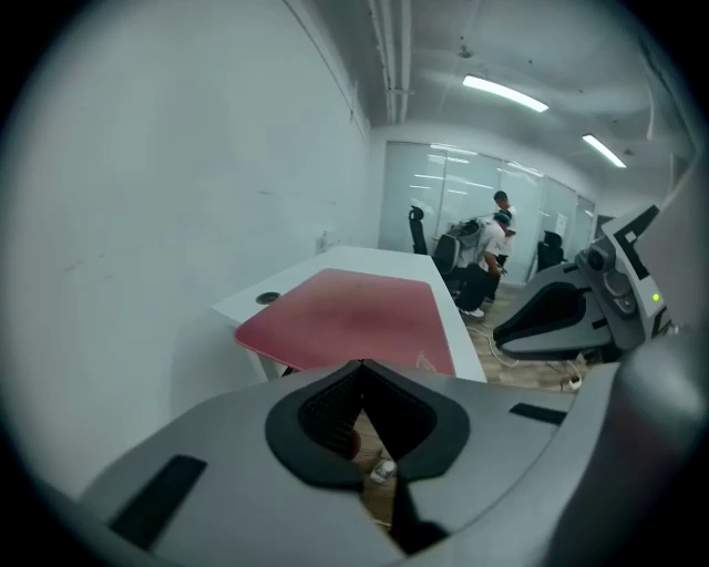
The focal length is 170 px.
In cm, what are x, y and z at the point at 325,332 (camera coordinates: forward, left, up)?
(30.2, 5.8, -9.7)

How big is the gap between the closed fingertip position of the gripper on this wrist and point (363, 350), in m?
0.167

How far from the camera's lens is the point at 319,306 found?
387mm

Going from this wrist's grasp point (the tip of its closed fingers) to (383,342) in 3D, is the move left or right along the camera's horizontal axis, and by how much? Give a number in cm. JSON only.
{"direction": "right", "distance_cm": 4.1}

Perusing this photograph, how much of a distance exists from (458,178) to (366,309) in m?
3.454

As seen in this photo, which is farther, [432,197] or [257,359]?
[432,197]

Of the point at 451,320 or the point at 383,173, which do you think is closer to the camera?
the point at 451,320

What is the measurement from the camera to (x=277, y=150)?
0.637 m

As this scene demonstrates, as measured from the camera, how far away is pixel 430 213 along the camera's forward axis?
289.1 centimetres

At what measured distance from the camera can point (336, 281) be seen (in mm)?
528

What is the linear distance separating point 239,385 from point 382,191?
3.317 metres

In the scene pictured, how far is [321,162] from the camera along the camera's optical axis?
107.3 cm

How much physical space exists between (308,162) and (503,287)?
149.33 inches

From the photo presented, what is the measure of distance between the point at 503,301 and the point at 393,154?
3190 mm

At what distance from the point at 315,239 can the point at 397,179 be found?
8.271 feet

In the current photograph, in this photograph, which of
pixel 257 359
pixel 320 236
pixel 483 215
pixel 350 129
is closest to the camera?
pixel 257 359

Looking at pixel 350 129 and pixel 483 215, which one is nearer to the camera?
pixel 350 129

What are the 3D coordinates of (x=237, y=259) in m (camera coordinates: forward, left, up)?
(0.557, 0.450, 0.081)

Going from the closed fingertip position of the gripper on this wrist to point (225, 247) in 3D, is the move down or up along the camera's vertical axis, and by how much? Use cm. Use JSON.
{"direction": "up", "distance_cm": 17.1}

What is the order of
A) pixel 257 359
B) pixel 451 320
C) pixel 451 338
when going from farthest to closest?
pixel 257 359, pixel 451 320, pixel 451 338

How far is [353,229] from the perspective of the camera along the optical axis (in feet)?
6.905

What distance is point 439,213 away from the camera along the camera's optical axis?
2847mm

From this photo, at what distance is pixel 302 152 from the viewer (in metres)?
0.835

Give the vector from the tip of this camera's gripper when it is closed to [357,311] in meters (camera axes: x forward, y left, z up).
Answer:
(0.266, 0.005, -0.017)

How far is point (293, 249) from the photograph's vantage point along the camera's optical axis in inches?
36.18

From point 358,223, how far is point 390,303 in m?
2.051

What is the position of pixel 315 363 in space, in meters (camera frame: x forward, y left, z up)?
(0.233, 0.062, -0.125)
